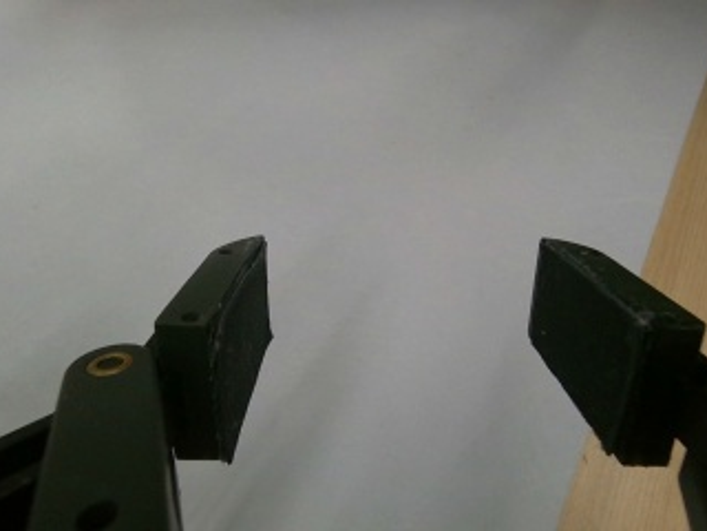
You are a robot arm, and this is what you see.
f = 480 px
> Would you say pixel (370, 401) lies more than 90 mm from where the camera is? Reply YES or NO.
YES
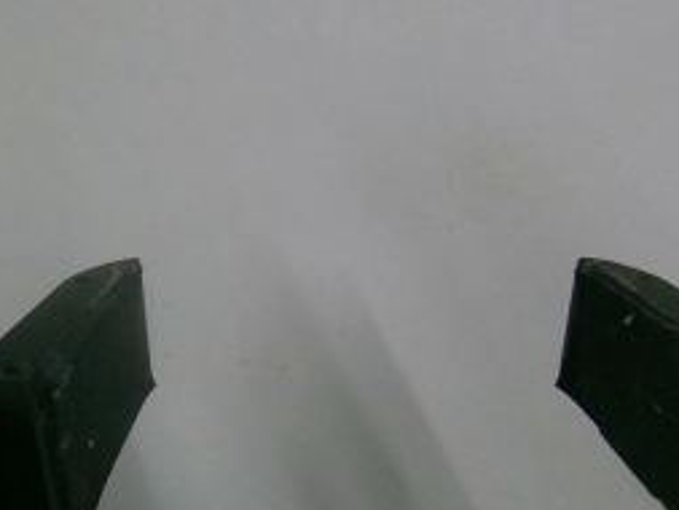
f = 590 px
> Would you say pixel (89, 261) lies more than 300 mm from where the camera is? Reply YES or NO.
NO
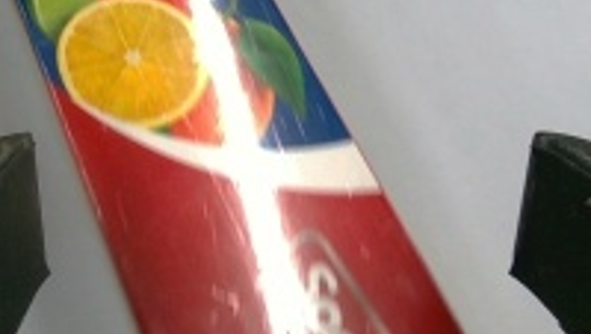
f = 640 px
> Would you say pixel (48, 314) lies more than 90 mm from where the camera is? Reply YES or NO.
YES
